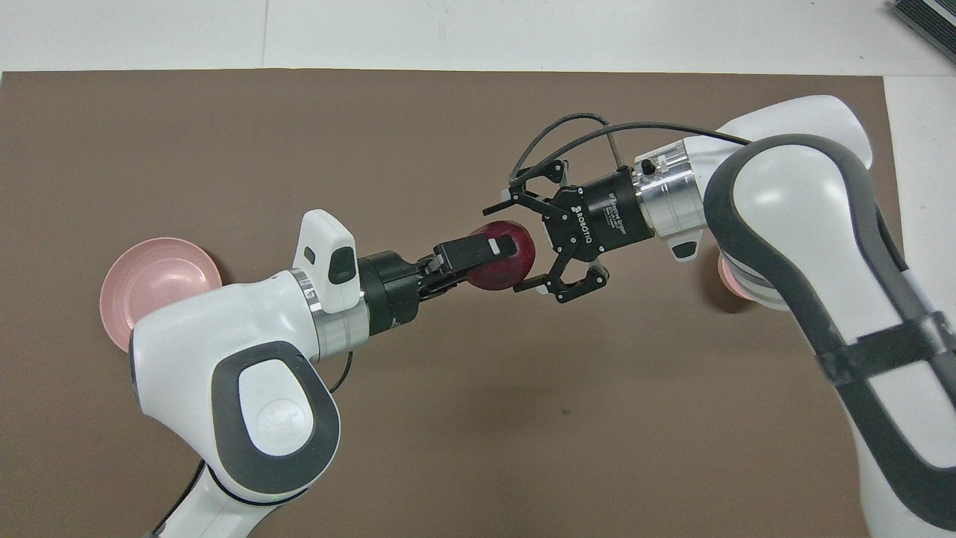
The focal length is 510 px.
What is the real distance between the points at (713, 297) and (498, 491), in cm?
48.7
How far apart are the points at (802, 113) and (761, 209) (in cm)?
14.9
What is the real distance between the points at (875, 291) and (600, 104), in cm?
69.4
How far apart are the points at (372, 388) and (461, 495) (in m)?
0.225
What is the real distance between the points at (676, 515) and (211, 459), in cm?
73.5
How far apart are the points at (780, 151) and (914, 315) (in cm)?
12.6
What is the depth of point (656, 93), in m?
0.928
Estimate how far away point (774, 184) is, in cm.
33.5
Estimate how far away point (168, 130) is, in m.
0.913
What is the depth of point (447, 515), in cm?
82.4
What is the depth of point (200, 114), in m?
0.921
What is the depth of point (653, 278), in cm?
88.6
